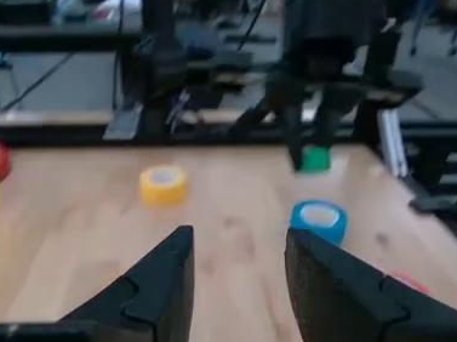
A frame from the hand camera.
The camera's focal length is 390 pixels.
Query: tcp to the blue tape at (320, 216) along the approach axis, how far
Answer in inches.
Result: About 12.0 inches.
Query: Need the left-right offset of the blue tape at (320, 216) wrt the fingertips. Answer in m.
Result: Right by 0.125 metres.
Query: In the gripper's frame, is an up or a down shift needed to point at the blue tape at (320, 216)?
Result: Down.
